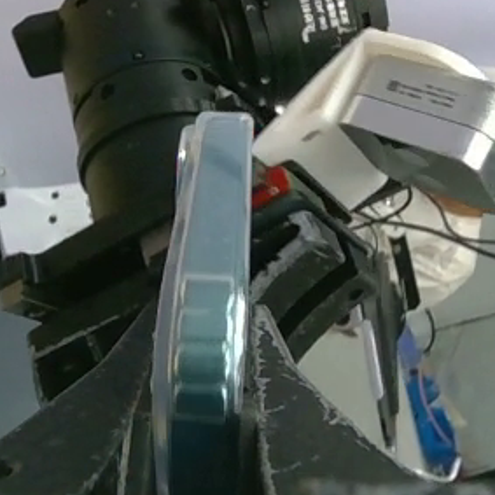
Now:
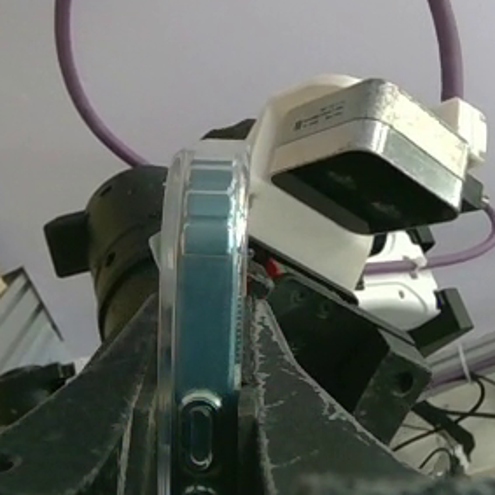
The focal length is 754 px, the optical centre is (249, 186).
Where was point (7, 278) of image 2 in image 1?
out of view
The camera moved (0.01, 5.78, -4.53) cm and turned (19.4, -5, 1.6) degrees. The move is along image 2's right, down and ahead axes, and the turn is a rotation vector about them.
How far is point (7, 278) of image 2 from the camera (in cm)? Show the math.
In image 1: out of view, so can't triangulate
Depth by eye ≈ 85.5 cm
